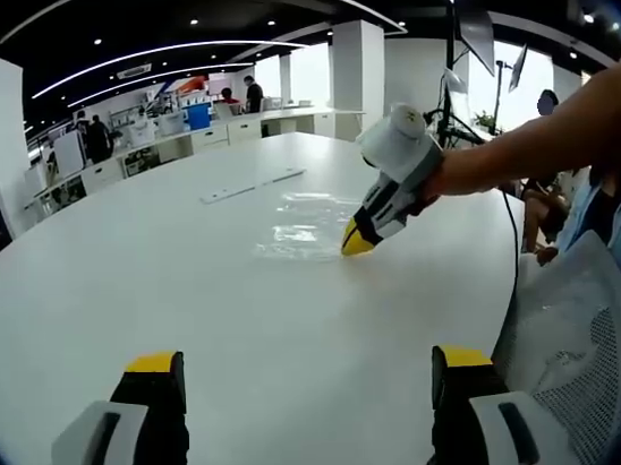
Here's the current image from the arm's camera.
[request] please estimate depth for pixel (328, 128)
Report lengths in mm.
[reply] Around 3483mm.
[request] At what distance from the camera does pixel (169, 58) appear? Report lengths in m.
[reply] It's 4.215m away.
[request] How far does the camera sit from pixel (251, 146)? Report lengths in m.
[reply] 1.063m, roughly.
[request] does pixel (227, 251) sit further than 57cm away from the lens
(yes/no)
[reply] No.
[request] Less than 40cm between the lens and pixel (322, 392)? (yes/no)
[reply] Yes.
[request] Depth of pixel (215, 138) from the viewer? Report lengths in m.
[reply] It's about 2.230m away.
